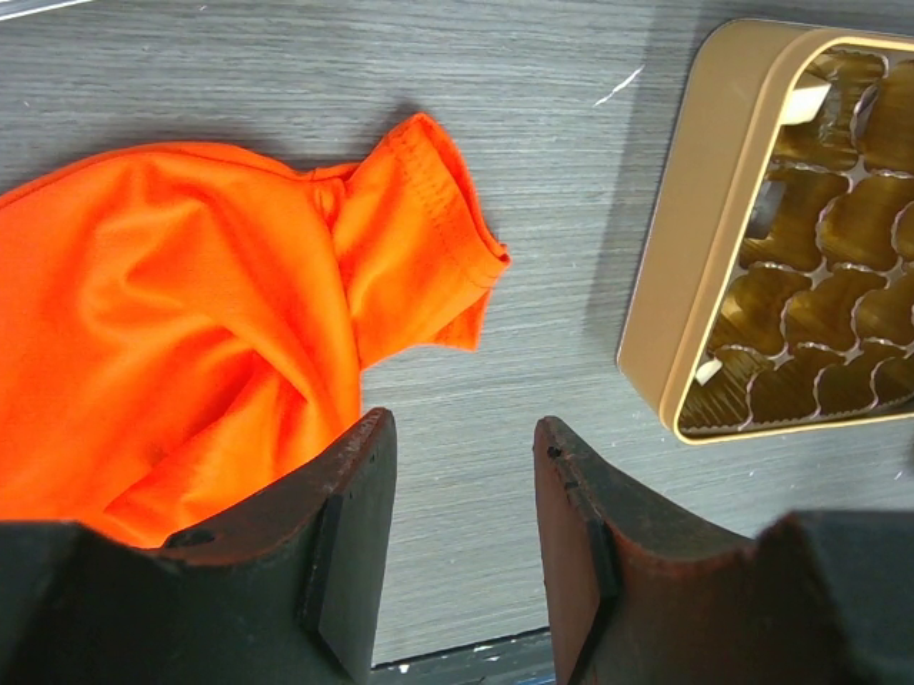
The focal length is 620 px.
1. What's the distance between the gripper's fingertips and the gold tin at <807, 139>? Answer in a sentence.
It measures 8.0 inches.
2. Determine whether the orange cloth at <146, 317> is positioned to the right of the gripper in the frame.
no
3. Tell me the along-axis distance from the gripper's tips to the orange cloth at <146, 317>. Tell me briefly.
Roughly 2.9 inches.
